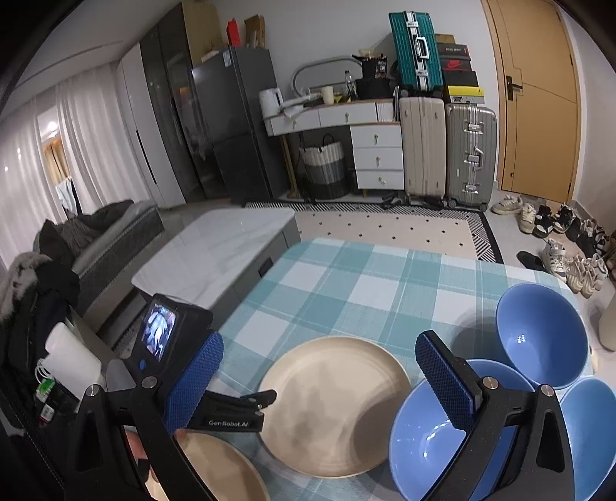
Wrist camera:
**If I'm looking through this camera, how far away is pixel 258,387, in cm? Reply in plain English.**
The range from the camera to pixel 258,387 is 30.3 cm.

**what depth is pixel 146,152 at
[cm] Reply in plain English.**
From the lens, pixel 146,152 is about 207.3 cm away.

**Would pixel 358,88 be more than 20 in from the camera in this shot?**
yes

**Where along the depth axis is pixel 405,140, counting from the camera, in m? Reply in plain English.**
The depth of pixel 405,140 is 1.283 m.

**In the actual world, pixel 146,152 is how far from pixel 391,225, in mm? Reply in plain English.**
The straight-line distance between pixel 146,152 and pixel 391,225 is 2911 mm.

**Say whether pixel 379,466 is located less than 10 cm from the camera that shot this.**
no

